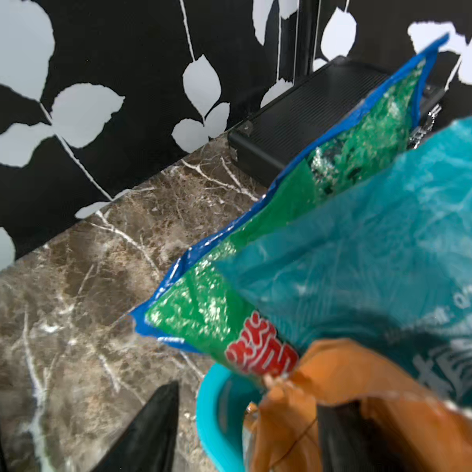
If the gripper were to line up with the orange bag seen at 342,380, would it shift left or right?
right

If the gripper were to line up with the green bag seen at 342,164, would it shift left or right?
right

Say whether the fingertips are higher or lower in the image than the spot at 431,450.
higher

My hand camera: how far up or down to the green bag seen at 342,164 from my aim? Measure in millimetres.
up 64 mm

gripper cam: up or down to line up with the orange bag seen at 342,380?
up

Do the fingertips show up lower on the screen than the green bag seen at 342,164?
yes

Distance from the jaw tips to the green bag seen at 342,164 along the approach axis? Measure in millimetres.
58 mm

